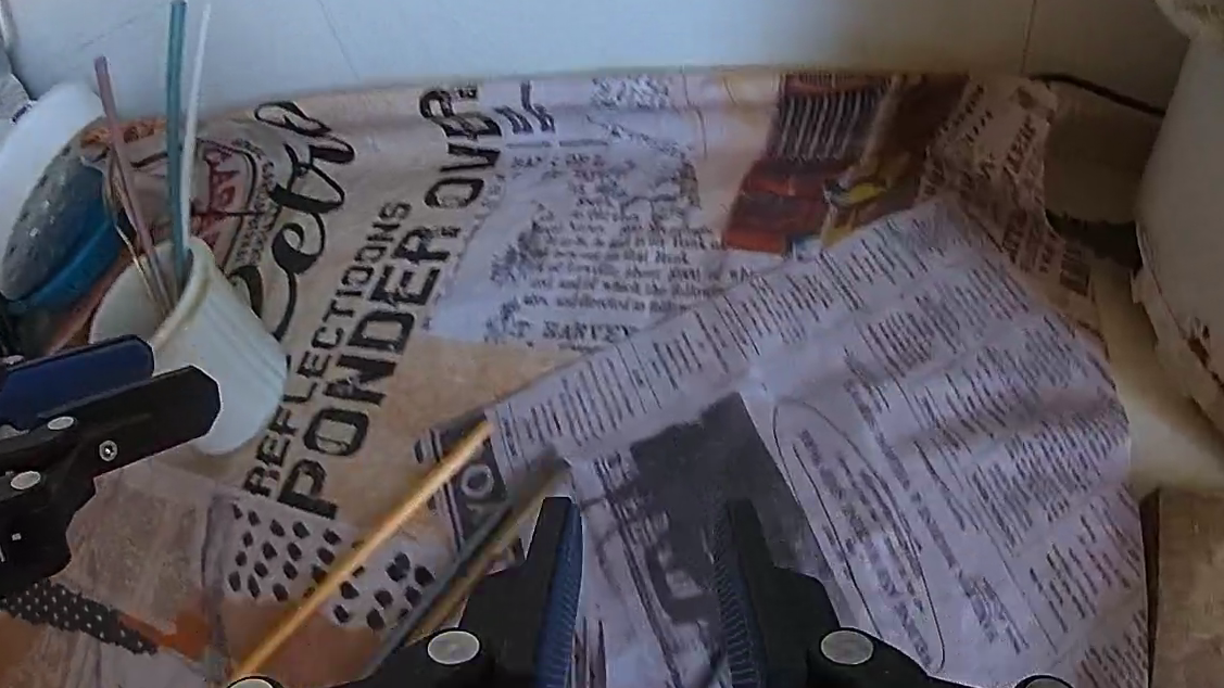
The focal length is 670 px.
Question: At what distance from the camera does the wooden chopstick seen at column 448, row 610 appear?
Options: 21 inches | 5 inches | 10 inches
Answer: 10 inches

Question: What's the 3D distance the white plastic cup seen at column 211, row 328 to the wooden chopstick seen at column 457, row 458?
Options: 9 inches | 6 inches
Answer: 6 inches

